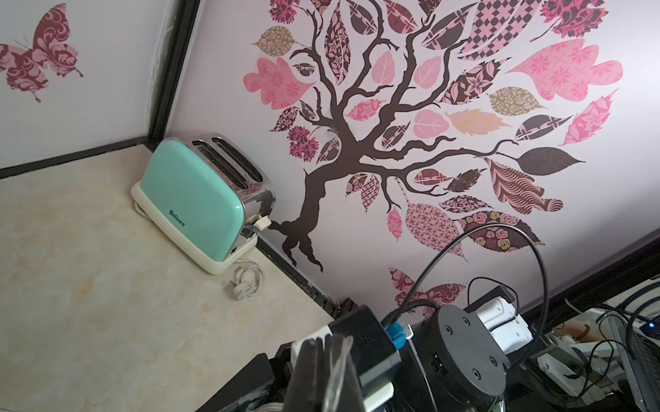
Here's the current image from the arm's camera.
Which is closer to the camera if you compare the point at (133, 166) and the point at (520, 52)?
the point at (520, 52)
Find the depth of the point at (34, 2). Use centimetres.
approximately 44.2 cm
What depth does the camera see the point at (316, 200) at in centimetres?
approximately 74.1 cm
What's the camera depth reading for the point at (329, 77) in centimetres?
approximately 61.3 cm
Between the point at (34, 2) and the point at (316, 200), what's the distance in centimetres?
approximately 63.1 cm
From the camera's point of view, is the point at (65, 202) more than 30 cm away? True or false?
true
How far from the camera would you say the point at (191, 246) is in centimetres?
approximately 60.8 cm
